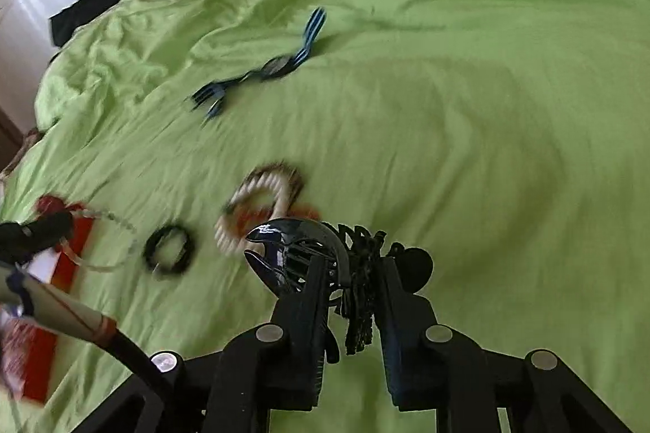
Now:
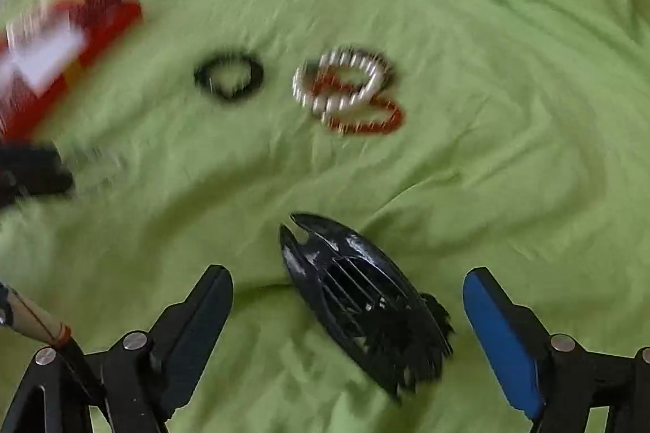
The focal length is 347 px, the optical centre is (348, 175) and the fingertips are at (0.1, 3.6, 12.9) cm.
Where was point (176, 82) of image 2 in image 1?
[133, 274]
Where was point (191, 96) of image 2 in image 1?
[148, 283]
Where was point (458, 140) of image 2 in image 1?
[377, 215]
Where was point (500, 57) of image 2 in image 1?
[397, 89]
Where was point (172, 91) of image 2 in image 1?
[133, 284]
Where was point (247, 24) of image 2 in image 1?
[169, 189]
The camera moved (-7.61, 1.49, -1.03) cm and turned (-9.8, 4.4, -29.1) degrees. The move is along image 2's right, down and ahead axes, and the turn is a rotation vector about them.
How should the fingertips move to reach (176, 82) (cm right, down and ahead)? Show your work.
Same point in image 1: (133, 274)
Lens distortion: too large to triangulate
Estimated depth ~ 25.2 cm
Right of the camera ~ -14.1 cm
Down from the camera ~ -7.7 cm
From the fingertips = (right, down, depth) - fingertips = (-14.1, -7.7, 25.2) - (0.1, 3.6, 12.9) = (-14.2, -11.3, 12.3) cm
Between the fingers? no
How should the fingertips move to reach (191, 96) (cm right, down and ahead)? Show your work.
Same point in image 1: (148, 283)
Lens distortion: too large to triangulate
Estimated depth ~ 24.7 cm
Right of the camera ~ -12.3 cm
Down from the camera ~ -6.3 cm
From the fingertips = (right, down, depth) - fingertips = (-12.3, -6.3, 24.7) - (0.1, 3.6, 12.9) = (-12.4, -9.9, 11.8) cm
Between the fingers? no
